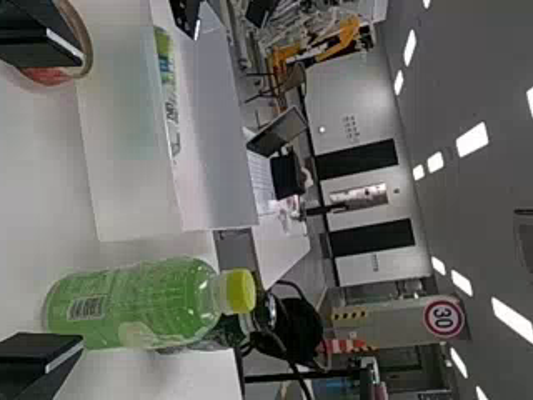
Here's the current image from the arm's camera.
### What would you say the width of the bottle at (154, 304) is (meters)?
0.059 meters

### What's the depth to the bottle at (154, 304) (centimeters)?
24.0 centimeters

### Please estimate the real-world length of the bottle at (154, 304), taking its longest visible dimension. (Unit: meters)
0.152 meters

